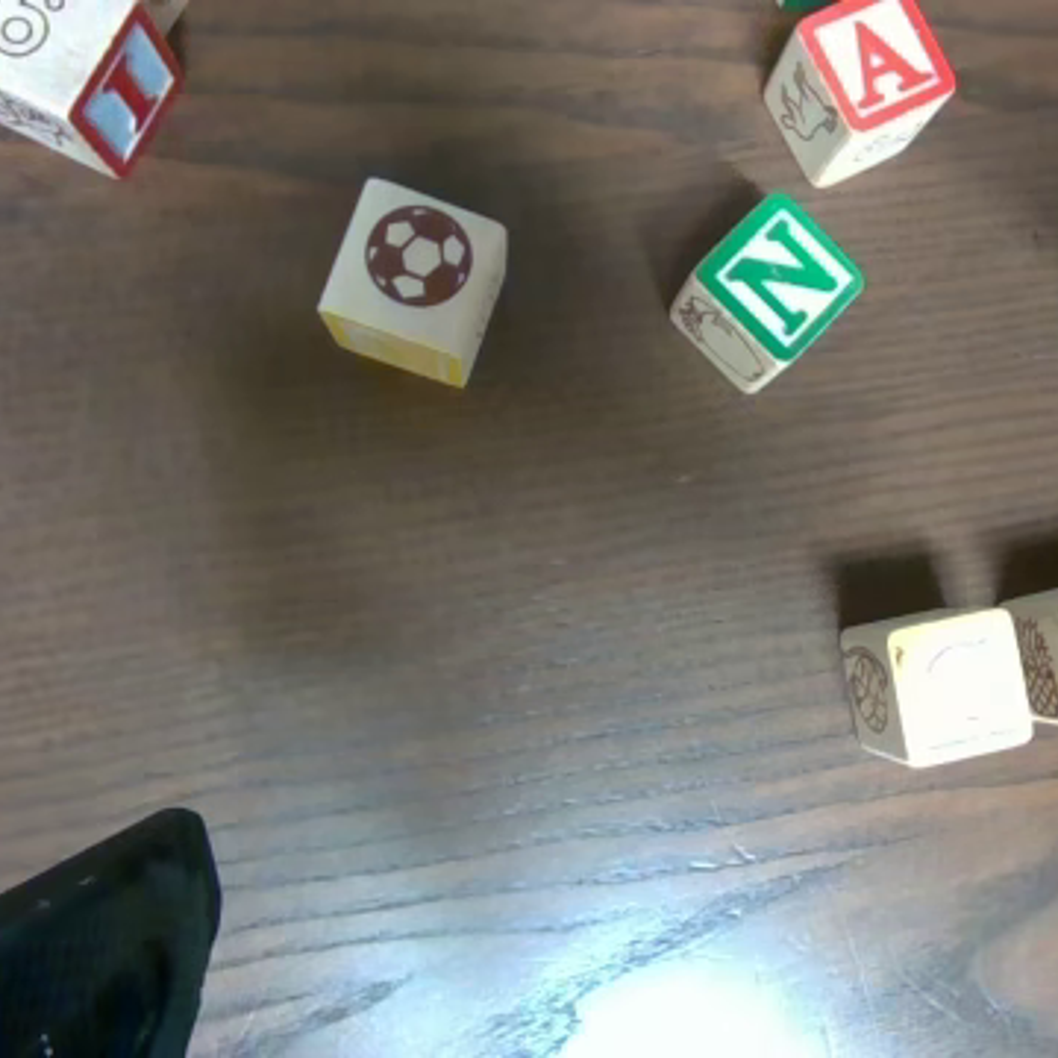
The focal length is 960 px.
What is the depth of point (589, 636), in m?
0.224
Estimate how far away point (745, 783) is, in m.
0.227
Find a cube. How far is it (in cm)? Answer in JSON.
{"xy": [415, 280], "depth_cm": 19.3}
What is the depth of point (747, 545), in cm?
23.2
